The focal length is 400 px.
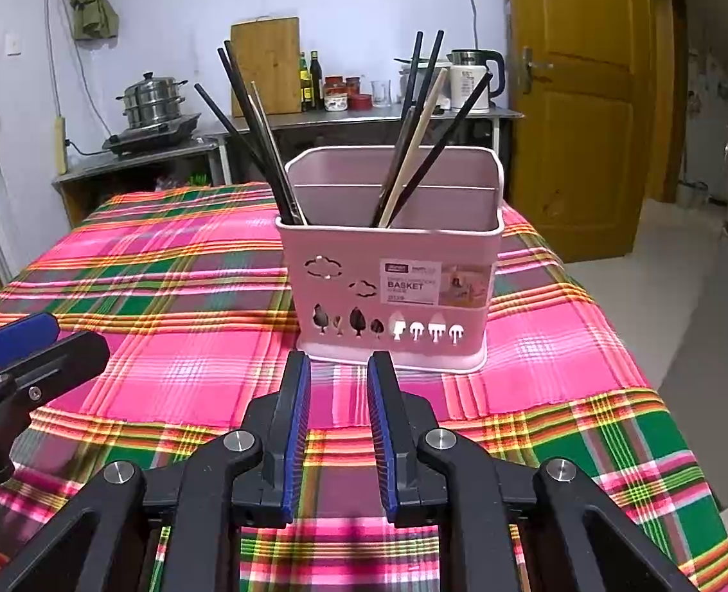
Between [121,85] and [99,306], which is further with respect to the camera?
[121,85]

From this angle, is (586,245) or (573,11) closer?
(573,11)

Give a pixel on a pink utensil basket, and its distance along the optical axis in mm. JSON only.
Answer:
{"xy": [389, 278], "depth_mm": 251}

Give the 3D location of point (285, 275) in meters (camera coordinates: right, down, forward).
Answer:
(-0.082, -0.021, 0.408)

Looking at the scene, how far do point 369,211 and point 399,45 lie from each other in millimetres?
1602

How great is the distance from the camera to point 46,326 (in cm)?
15.2

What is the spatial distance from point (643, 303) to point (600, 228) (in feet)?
1.410

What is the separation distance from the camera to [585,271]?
1704 mm

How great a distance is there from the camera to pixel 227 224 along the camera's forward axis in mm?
512

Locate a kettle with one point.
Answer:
(473, 77)

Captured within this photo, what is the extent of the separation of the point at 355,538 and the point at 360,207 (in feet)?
0.694

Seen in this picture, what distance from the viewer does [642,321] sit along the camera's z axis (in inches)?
53.87

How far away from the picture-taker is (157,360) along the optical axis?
29.6cm

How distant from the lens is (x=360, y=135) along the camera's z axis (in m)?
1.598

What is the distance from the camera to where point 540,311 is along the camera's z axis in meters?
0.318

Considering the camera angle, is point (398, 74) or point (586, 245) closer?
point (398, 74)

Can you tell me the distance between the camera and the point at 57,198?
1.195m

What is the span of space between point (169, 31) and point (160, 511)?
1.939 meters

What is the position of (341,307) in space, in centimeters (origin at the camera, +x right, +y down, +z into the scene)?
(-1.6, 0.8, 27.5)
